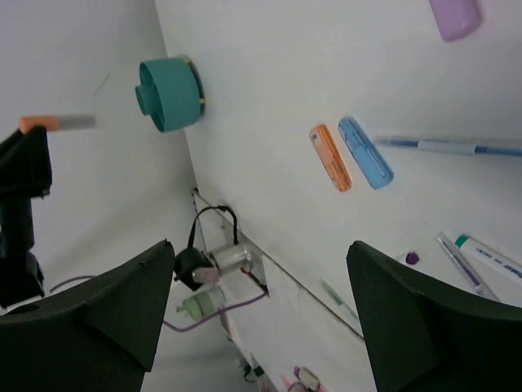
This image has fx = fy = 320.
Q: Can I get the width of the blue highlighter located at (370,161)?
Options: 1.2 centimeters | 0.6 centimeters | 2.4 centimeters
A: 2.4 centimeters
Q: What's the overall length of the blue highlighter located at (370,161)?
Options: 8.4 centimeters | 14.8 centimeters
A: 8.4 centimeters
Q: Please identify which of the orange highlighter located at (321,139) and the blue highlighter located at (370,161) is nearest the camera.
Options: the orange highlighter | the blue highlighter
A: the blue highlighter
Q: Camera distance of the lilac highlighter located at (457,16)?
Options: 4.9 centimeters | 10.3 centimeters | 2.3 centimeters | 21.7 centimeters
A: 21.7 centimeters
